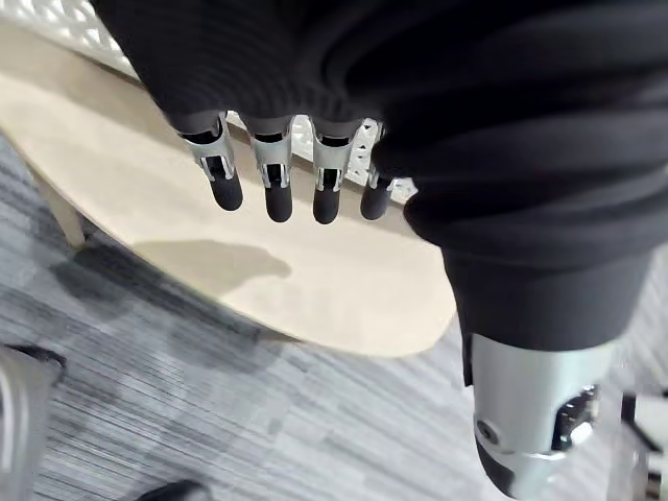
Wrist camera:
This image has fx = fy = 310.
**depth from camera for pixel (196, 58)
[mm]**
69 mm, roughly.

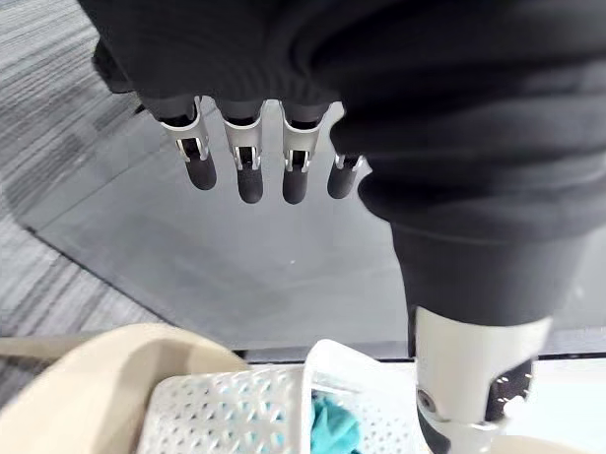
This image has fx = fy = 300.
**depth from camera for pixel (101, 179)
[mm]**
519 mm, roughly.

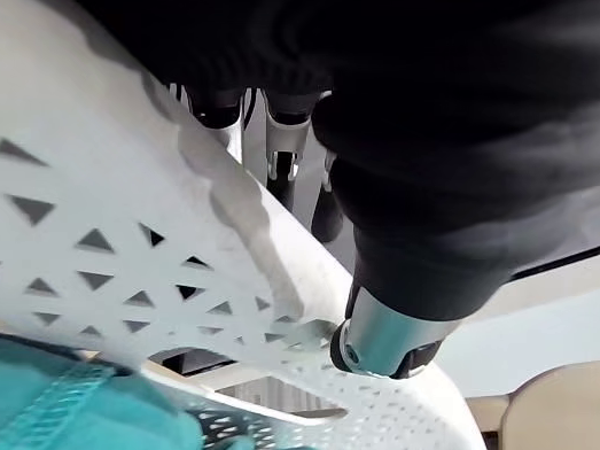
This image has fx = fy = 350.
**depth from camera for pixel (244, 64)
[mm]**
73 mm, roughly.

